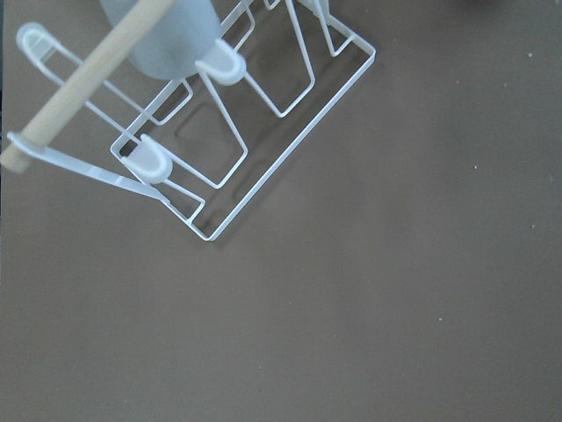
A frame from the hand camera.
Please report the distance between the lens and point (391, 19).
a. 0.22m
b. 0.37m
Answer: b.
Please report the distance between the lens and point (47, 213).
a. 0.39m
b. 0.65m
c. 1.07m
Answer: a.
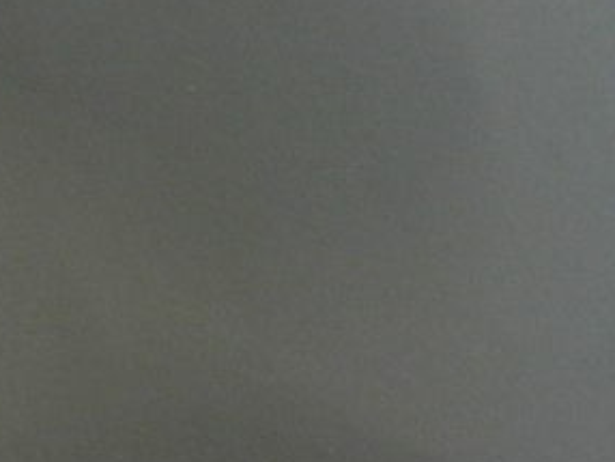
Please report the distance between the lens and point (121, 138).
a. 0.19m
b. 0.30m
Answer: a.
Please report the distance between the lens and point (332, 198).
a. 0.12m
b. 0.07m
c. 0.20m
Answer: c.
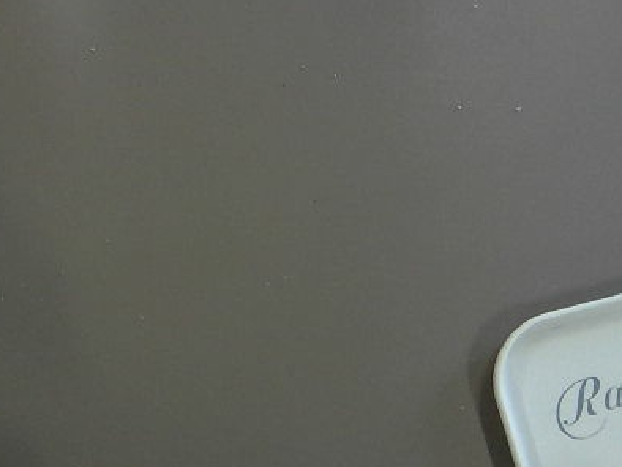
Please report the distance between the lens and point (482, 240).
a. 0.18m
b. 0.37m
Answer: b.
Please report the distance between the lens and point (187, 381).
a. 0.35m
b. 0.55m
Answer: a.
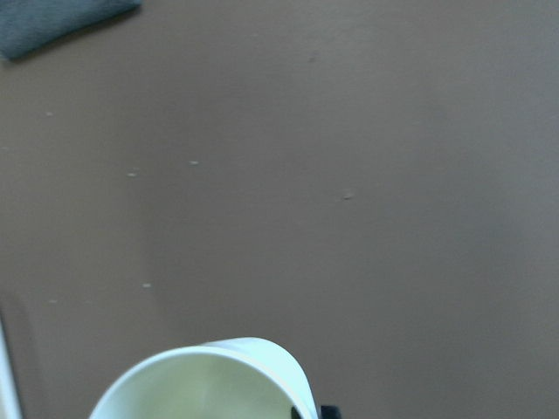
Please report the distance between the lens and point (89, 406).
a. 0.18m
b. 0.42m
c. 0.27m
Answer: c.
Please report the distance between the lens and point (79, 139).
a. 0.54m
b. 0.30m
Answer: b.
